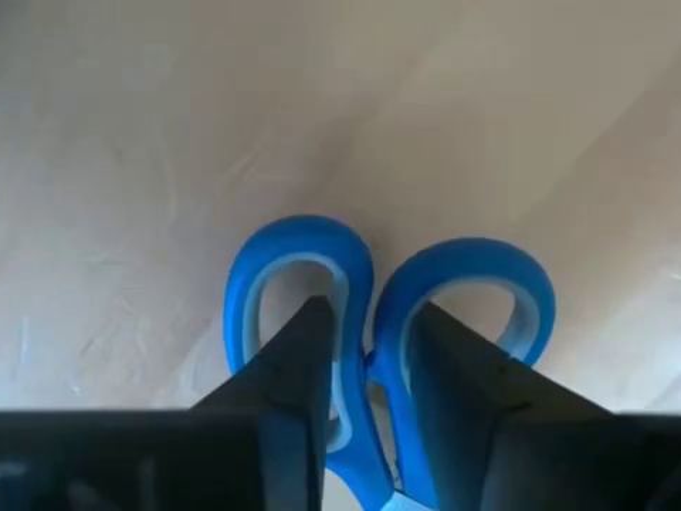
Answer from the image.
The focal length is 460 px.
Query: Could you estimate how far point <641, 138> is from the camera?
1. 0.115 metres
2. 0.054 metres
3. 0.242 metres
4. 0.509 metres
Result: 1
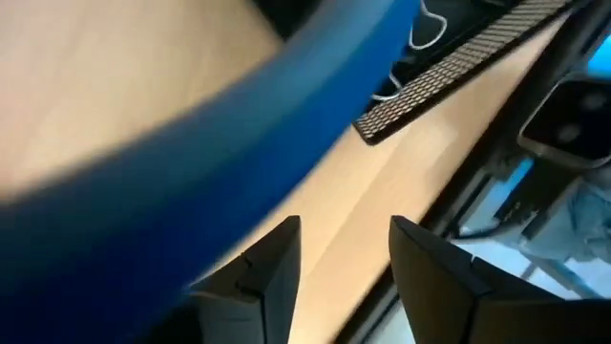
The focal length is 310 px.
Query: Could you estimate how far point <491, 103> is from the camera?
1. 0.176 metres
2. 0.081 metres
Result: 1
